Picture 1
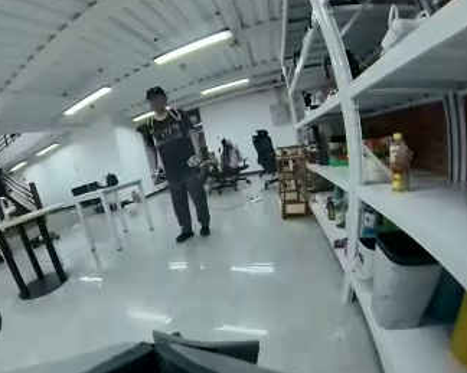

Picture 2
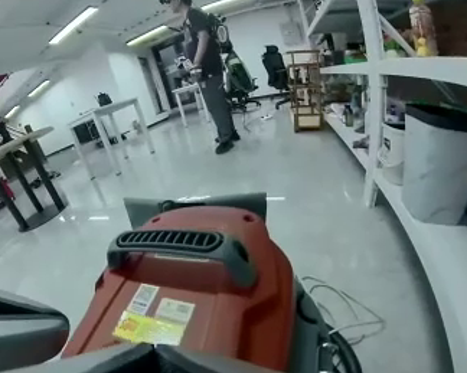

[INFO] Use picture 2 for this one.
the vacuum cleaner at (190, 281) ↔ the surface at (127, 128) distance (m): 6.12
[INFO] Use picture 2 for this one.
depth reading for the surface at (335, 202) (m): 1.12
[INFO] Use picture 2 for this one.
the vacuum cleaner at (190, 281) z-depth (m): 0.17
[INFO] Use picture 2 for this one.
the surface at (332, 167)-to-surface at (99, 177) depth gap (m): 0.82
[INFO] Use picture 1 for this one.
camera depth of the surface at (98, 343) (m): 0.82
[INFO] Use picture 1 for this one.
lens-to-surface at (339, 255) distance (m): 1.30
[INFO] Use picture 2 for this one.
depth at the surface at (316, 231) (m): 0.94
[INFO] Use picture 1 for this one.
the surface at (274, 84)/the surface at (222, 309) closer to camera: surface at (222, 309)
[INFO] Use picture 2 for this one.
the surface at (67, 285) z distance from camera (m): 0.72
